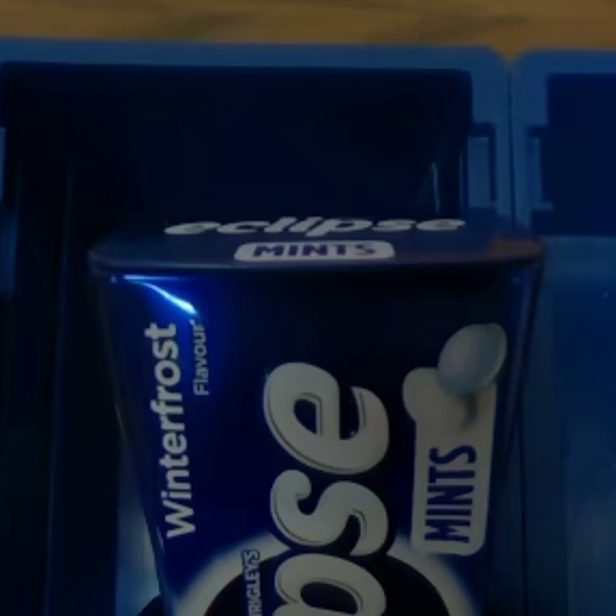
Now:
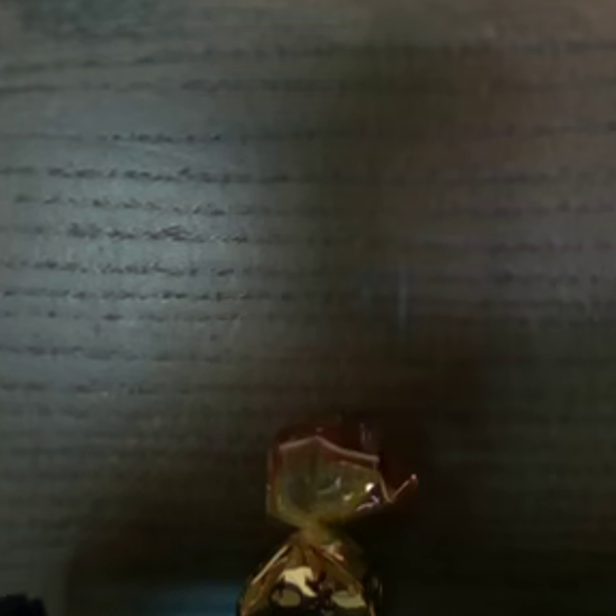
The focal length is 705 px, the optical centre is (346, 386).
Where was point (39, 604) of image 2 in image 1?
on the gripper
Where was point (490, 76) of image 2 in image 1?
out of view
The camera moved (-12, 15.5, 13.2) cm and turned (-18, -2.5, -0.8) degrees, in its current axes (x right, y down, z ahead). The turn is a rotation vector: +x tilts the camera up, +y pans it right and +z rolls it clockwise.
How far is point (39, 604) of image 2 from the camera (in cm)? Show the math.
Same point in image 1: it moves with the camera, so can't triangulate
Estimated depth ≈ 9.5 cm
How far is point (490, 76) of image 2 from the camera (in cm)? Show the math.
Same point in image 1: out of view, so can't triangulate
Estimated depth ≈ 9.4 cm
